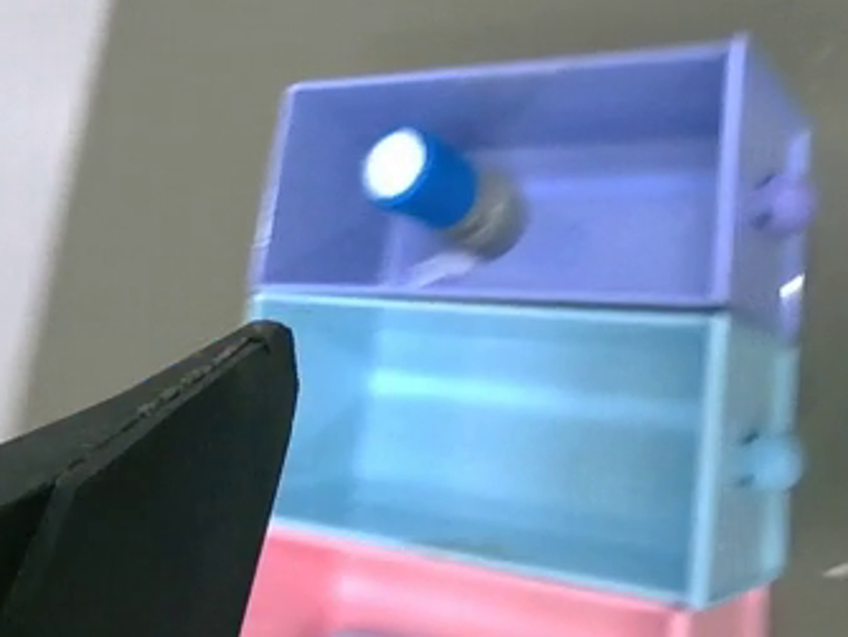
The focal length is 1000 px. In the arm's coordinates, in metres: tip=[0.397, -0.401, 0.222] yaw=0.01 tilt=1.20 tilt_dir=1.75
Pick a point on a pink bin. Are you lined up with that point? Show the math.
Pink bin: at (379, 610)
Going straight down, the gripper lands at: (831, 437)
Gap right in the image: about -0.168 m
Gap up in the image: about -0.057 m
Image right, in the arm's axes = (cos(yaw), sin(yaw)) = (cos(0.01), sin(0.01)) = (1.000, 0.010)
Image up, in the arm's axes = (-sin(yaw), cos(yaw)) = (-0.010, 1.000)
Move = gap right * image right + gap up * image up = -0.168 * (1.000, 0.010) + (-0.057) * (-0.010, 1.000) = (-0.167, -0.059) m
Target = tip + move = (0.397, -0.401) + (-0.167, -0.059) = (0.230, -0.460) m
Distance to move = sqrt((-0.167)^2 + (-0.059)^2) = 0.177 m
Lined up (within 0.02 m)? 0.177 >= 0.02, so no
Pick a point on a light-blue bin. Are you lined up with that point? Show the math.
Light-blue bin: at (506, 445)
Going straight down, the gripper lands at: (831, 437)
Gap right in the image: about -0.116 m
Gap up in the image: about 0.001 m
Image right, in the arm's axes = (cos(yaw), sin(yaw)) = (cos(0.01), sin(0.01)) = (1.000, 0.010)
Image up, in the arm's axes = (-sin(yaw), cos(yaw)) = (-0.010, 1.000)
Move = gap right * image right + gap up * image up = -0.116 * (1.000, 0.010) + 0.001 * (-0.010, 1.000) = (-0.116, 0.000) m
Target = tip + move = (0.397, -0.401) + (-0.116, 0.000) = (0.281, -0.401) m
Distance to move = sqrt((-0.116)^2 + 0.000^2) = 0.116 m
Lined up (within 0.02 m)? 0.116 >= 0.02, so no
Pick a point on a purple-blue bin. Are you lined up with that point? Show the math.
Purple-blue bin: at (605, 102)
Going straight down, the gripper lands at: (831, 437)
Gap right in the image: about -0.055 m
Gap up in the image: about 0.106 m
Image right, in the arm's axes = (cos(yaw), sin(yaw)) = (cos(0.01), sin(0.01)) = (1.000, 0.010)
Image up, in the arm's axes = (-sin(yaw), cos(yaw)) = (-0.010, 1.000)
Move = gap right * image right + gap up * image up = -0.055 * (1.000, 0.010) + 0.106 * (-0.010, 1.000) = (-0.056, 0.105) m
Target = tip + move = (0.397, -0.401) + (-0.056, 0.105) = (0.341, -0.296) m
Distance to move = sqrt((-0.056)^2 + 0.105^2) = 0.119 m
Lined up (within 0.02 m)? 0.119 >= 0.02, so no
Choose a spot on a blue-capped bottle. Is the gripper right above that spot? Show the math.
Blue-capped bottle: at (417, 171)
Going straight down, the gripper lands at: (831, 437)
Gap right in the image: about -0.111 m
Gap up in the image: about 0.083 m
Image right, in the arm's axes = (cos(yaw), sin(yaw)) = (cos(0.01), sin(0.01)) = (1.000, 0.010)
Image up, in the arm's axes = (-sin(yaw), cos(yaw)) = (-0.010, 1.000)
Move = gap right * image right + gap up * image up = -0.111 * (1.000, 0.010) + 0.083 * (-0.010, 1.000) = (-0.112, 0.082) m
Target = tip + move = (0.397, -0.401) + (-0.112, 0.082) = (0.285, -0.319) m
Distance to move = sqrt((-0.112)^2 + 0.082^2) = 0.139 m
Lined up (within 0.02 m)? 0.139 >= 0.02, so no
